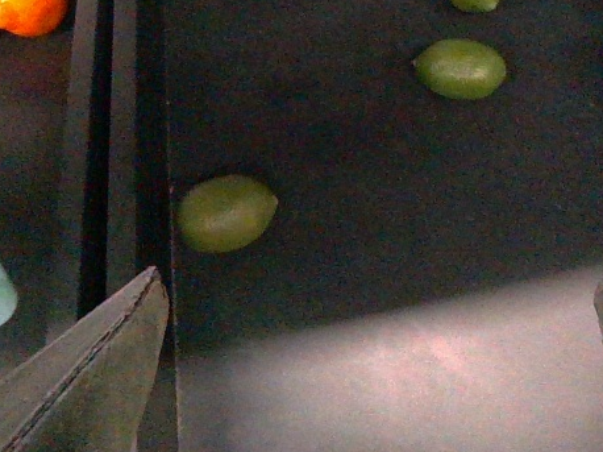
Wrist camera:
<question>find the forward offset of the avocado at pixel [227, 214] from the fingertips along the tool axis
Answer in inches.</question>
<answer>10.7 in</answer>
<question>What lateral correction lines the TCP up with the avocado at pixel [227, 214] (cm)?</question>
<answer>8.9 cm left</answer>
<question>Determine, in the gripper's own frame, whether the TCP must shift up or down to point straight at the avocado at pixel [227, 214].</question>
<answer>down</answer>
